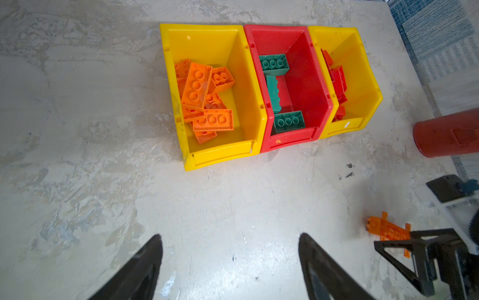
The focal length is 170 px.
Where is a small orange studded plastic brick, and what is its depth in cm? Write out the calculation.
Location: (217, 121)
Edge pixels: (196, 120), (232, 119)
Size in pixels = √((232 − 196)² + (120 − 119)²) = 36 px
True size ≈ 5.8 cm
Distance from the camera = focal length × true size / size in pixels = 170 × 5.8 / 36 = 27.4 cm
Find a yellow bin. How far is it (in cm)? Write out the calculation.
Location: (213, 45)
Edge pixels: (171, 98), (257, 80)
Size in pixels = √((257 − 171)² + (98 − 80)²) = 88 px
True size ≈ 12.2 cm
Distance from the camera = focal length × true size / size in pixels = 170 × 12.2 / 88 = 23.6 cm
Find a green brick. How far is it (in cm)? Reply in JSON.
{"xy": [288, 121], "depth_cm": 30.9}
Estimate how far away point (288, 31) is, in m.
0.276
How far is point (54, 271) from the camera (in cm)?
20.5
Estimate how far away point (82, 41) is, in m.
0.263
